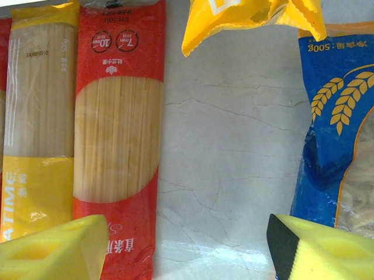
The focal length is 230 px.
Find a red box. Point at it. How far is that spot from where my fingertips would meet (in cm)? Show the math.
Where the fingertips would meet: pixel (188, 226), depth ≈ 9.3 cm
Red box: pixel (117, 146), depth ≈ 20.1 cm
Forward = object depth − fingertip depth = 20.1 − 9.3 = 10.8 cm
Right of the fingertips ≈ -6.0 cm
Down from the fingertips ≈ -3.0 cm
Distance = √(forward² + right² + down²) = √(10.8² + (-6.0)² + (-3.0)²) = 12.7 cm
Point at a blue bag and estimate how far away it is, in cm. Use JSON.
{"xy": [339, 128], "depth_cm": 15.2}
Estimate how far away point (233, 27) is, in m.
0.12
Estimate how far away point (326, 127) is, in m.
0.15
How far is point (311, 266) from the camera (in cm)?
6.2
